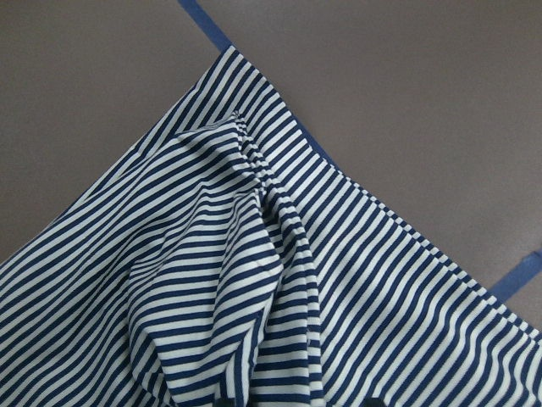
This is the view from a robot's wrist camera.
Please report the distance between the lens and the spot at pixel (476, 209).
A. 17.3 inches
B. 8.7 inches

B

At what distance from the camera does the spot at pixel (172, 139) appear?
A. 2.1 inches
B. 1.0 inches
C. 9.7 inches
D. 4.5 inches

C

Q: distance between the spot at pixel (504, 301) and the spot at pixel (471, 312)?

0.7 inches

What's the range from the camera to the spot at pixel (451, 179)?
A. 6.0 inches
B. 13.3 inches
C. 8.9 inches
D. 4.0 inches

C

What's the distance to the spot at pixel (517, 393) from the camera position?
A. 16.0 inches
B. 68.8 inches
C. 7.7 inches
D. 33.2 inches

C

Estimate depth: the spot at pixel (471, 312).
A. 15.9 inches
B. 30.8 inches
C. 8.2 inches
D. 59.6 inches

C

